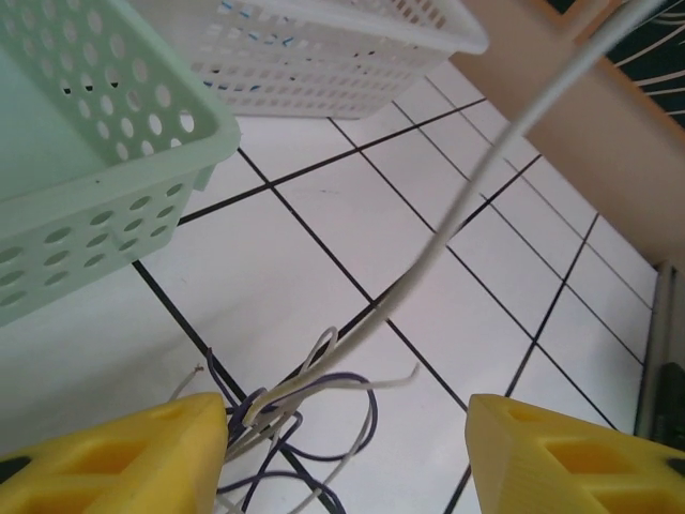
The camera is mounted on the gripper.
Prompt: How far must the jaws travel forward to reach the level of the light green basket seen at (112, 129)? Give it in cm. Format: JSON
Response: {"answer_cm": 13.4}

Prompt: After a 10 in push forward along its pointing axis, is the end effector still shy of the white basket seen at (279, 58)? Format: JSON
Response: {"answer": false}

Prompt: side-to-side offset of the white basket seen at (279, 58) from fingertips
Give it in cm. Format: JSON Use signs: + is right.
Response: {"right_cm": -3.7}

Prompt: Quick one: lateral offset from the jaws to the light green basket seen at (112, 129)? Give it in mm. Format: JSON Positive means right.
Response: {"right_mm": -109}

